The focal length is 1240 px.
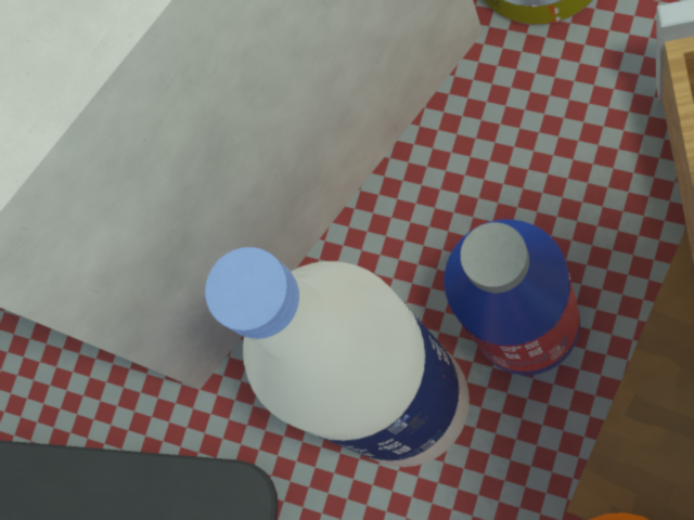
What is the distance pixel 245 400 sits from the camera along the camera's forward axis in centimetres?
74.4

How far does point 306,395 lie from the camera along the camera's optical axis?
1.687ft

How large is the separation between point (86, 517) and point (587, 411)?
301 mm

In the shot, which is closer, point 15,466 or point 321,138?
point 321,138

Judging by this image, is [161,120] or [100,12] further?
[161,120]

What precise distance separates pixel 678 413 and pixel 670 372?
0.02 meters

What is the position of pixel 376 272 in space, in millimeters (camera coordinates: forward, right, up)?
(744, 18, -7)

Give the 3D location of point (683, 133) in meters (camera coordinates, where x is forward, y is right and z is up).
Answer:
(0.627, 0.170, 0.064)

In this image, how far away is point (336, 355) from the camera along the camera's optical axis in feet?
1.64

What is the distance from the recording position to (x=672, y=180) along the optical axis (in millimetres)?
717

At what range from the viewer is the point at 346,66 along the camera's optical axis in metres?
0.64

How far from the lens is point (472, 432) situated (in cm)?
70.8

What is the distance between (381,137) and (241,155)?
148mm

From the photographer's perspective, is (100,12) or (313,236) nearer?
(100,12)

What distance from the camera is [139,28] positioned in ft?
1.59

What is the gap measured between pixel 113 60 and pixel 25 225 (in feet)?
0.25

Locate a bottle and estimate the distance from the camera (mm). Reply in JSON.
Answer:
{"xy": [341, 356], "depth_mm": 502}

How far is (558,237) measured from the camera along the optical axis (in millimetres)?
724
